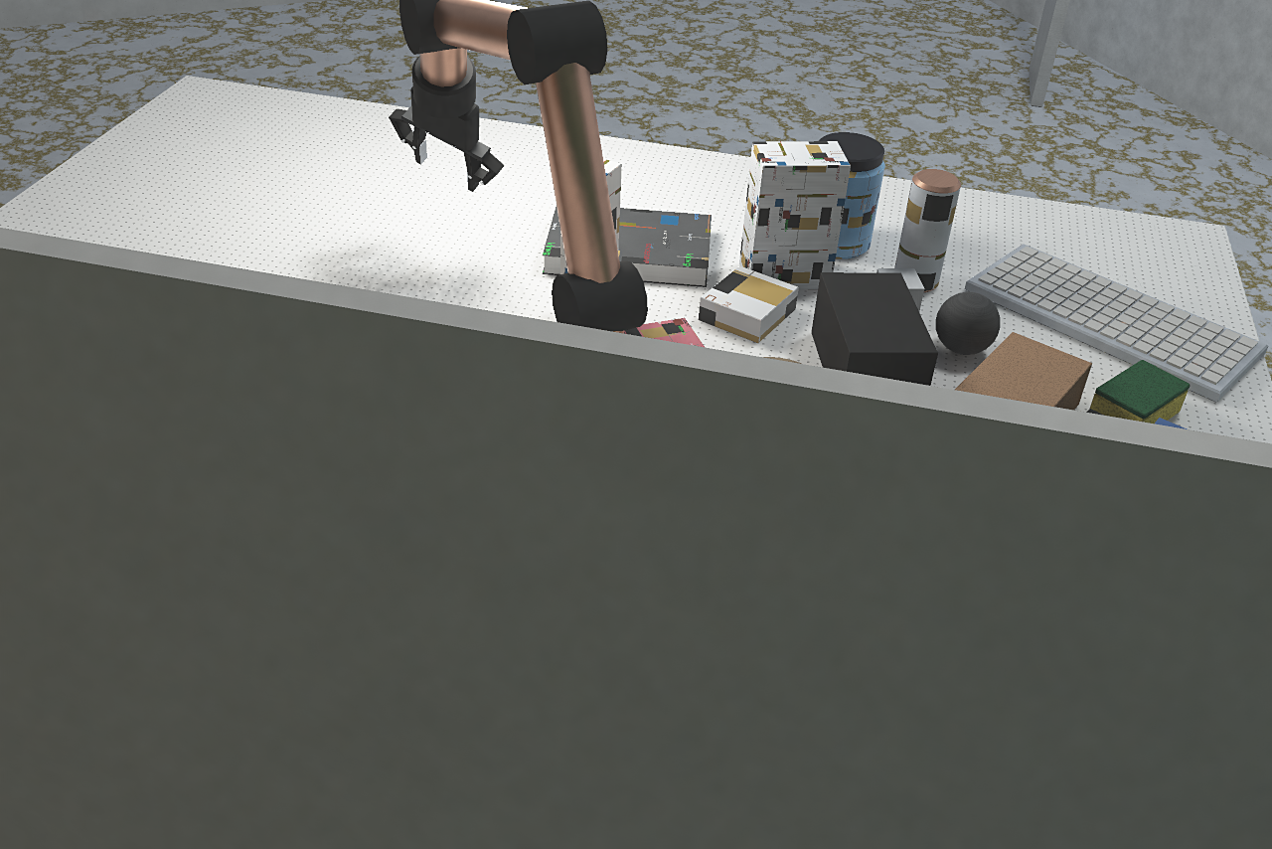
The estimated depth of the surface at (759, 662) from the camera is 0.74 m.
From the lens, the box at pixel (872, 327) is about 1.22 m away.
Measured in 3D, the distance from the keyboard at pixel (1119, 320) to the sponge at pixel (1141, 394) is 0.17 m.
In camera coordinates, the sponge at pixel (1141, 394) has a depth of 1.22 m.
From the look of it, the keyboard at pixel (1119, 320) is 1.37 m from the camera.
